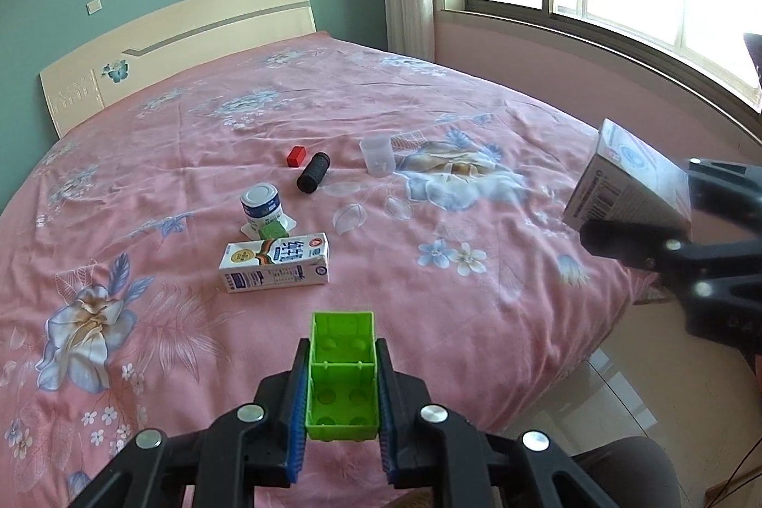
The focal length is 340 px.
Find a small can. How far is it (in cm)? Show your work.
Pixel: (260, 200)
Endpoints: (246, 215), (279, 194)
Size in the image = √((279 − 246)² + (215 − 194)²) = 39 px
True size ≈ 5.0 cm
Depth = focal length × true size ÷ size in the image = 340 × 5.0 ÷ 39 = 43.6 cm
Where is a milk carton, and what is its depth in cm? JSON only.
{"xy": [285, 260], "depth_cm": 35.7}
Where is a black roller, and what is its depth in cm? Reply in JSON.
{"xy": [312, 174], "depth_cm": 49.5}
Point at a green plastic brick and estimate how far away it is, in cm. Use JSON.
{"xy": [343, 389], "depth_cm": 10.4}
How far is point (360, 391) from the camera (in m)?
0.103
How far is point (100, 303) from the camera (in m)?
0.399
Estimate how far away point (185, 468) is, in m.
0.064
